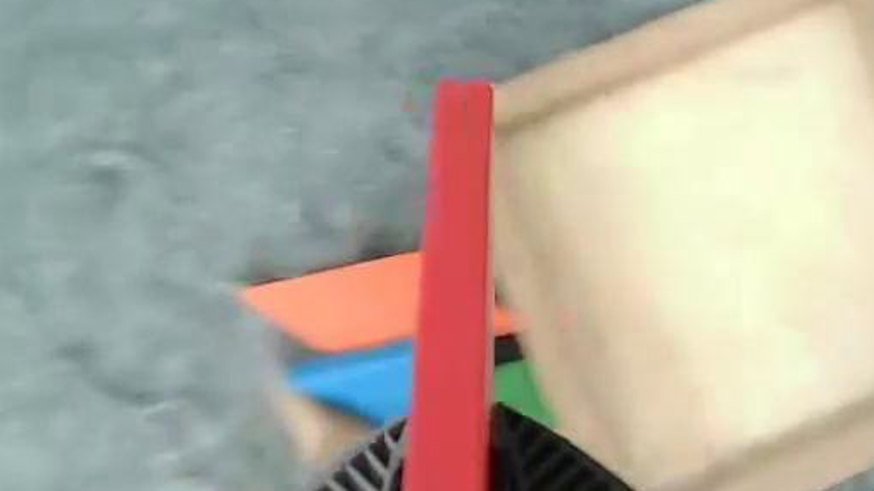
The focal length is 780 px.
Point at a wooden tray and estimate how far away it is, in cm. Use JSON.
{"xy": [761, 255], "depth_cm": 20.4}
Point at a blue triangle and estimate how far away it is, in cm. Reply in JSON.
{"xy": [368, 383], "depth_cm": 19.4}
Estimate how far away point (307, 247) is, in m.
0.208
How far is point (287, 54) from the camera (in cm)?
21.0
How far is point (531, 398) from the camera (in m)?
0.196
